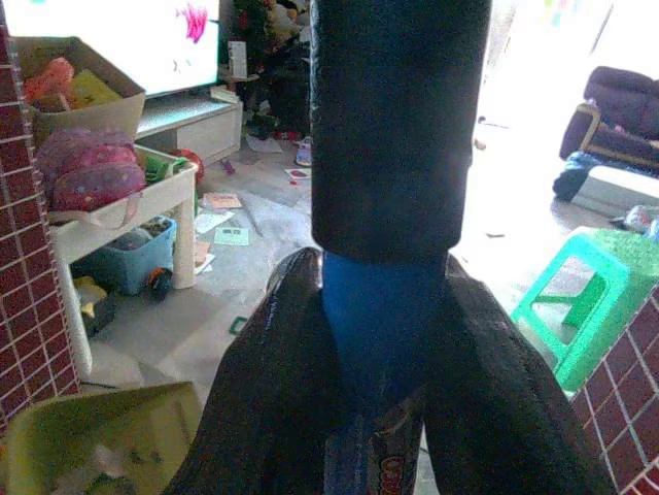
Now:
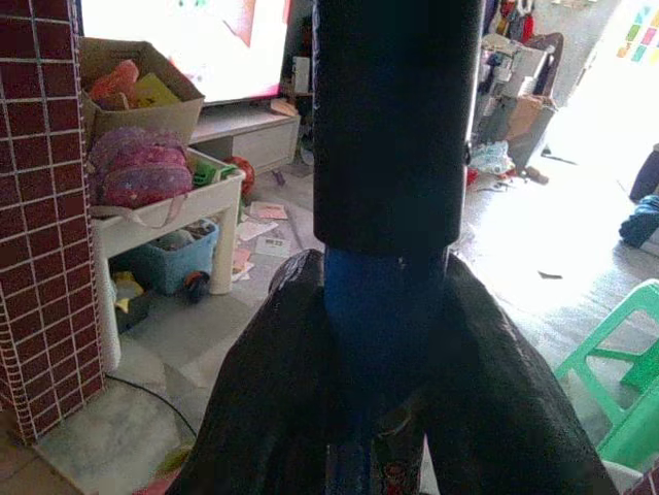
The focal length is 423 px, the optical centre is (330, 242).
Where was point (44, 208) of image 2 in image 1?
[1, 219]
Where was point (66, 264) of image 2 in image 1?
[28, 274]
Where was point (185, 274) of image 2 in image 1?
[147, 272]
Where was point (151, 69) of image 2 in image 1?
[84, 66]
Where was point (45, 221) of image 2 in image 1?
[2, 232]
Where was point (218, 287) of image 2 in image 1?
[182, 281]
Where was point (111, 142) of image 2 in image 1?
[57, 146]
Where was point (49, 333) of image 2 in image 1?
[19, 346]
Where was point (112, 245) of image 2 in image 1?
[72, 251]
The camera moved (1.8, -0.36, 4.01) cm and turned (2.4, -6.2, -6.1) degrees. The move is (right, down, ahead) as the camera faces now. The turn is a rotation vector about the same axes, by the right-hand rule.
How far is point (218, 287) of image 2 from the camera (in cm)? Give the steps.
Same point in image 1: (182, 281)
Lens distortion: small
With the camera's turn undone = (182, 281) rotated by (-2.4, 6.2, 6.1) degrees = (227, 284)
Disparity in x = 227 - 218 = 9 px, too small to triangulate
Depth by eye ~ 127.8 cm
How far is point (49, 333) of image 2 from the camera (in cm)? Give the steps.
Same point in image 1: (19, 346)
Lens distortion: small
With the camera's turn undone = (19, 346) rotated by (-2.4, 6.2, 6.1) degrees = (73, 328)
Disparity in x = 73 - 49 = 24 px
Pixels from centre = 73 - 330 = -257 px
Depth = (focal length * move right - pixels from centre * move ahead) / disparity = (423 * 1.8 - (-257) * 4.01) / 24 = (761.4 - (-1030.57)) / 24 = 1791.97 / 24 = 74.7 cm
